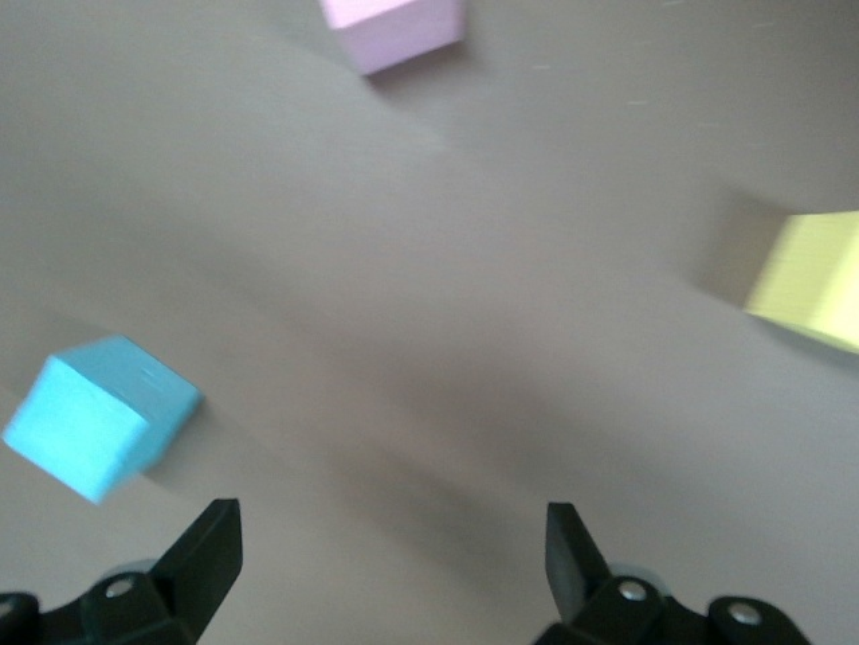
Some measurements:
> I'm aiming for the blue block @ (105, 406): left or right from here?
left
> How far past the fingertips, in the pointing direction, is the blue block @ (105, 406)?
about 114 millimeters
